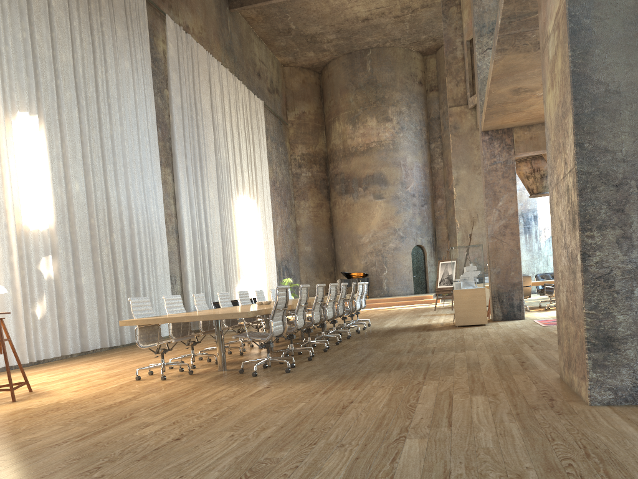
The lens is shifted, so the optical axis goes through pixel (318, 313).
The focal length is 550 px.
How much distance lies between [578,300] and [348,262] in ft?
73.1

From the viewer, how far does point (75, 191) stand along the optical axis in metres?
10.8

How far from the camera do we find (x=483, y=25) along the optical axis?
10.9m

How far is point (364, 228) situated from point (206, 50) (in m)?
10.6

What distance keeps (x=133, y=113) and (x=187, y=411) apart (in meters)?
10.5

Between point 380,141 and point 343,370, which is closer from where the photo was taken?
point 343,370

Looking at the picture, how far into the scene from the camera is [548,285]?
13.0 metres

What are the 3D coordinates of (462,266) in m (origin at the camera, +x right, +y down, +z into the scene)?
(13.24, -4.33, 50.49)

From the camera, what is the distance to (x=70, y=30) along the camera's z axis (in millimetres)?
10933

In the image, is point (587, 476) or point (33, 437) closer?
point (587, 476)

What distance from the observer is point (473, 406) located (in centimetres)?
401

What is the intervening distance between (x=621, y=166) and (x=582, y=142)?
0.97ft

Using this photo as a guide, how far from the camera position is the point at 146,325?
663cm

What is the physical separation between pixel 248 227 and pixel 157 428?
15983 millimetres

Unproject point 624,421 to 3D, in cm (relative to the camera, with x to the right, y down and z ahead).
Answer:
(186, 65, 332)

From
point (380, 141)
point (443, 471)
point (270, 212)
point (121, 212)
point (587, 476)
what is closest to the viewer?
point (587, 476)

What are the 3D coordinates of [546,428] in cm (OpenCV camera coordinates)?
(138, 69, 331)

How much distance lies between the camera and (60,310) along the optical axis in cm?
1018

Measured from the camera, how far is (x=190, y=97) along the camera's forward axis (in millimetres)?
15895

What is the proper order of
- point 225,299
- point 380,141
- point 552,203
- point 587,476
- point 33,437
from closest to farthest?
point 587,476, point 33,437, point 552,203, point 225,299, point 380,141

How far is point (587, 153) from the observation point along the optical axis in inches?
144

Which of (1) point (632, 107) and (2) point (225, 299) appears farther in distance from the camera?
(2) point (225, 299)

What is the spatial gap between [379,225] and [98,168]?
1546 centimetres
